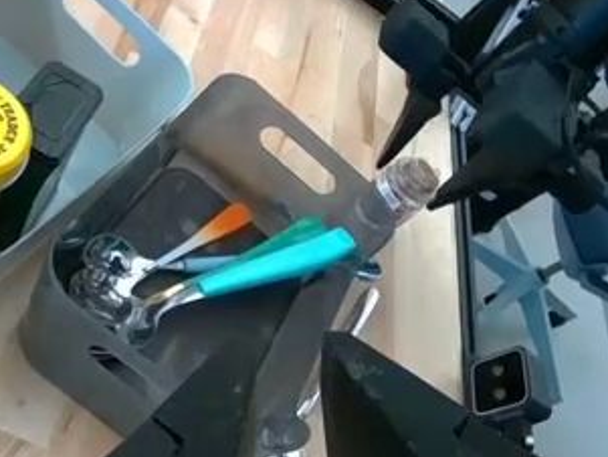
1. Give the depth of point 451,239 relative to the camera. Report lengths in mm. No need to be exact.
582 mm.
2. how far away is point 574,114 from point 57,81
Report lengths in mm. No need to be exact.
287 mm.
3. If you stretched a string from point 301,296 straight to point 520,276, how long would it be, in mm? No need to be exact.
1683 mm.
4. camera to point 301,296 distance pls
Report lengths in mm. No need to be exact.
405 mm.
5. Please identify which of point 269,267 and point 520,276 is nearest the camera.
Point 269,267.
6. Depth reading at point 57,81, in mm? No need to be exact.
286 mm.
